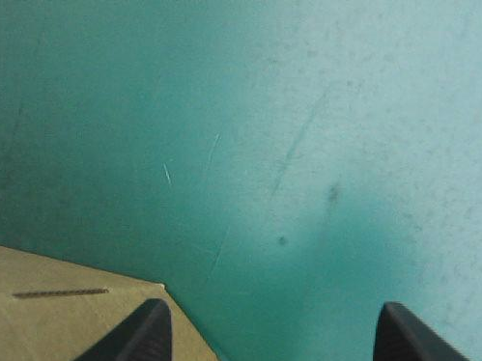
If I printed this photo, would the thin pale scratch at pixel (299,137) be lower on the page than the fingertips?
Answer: No.
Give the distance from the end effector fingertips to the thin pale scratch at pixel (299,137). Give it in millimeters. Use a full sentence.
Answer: From the fingertips, the distance to the thin pale scratch at pixel (299,137) comes to 155 mm.
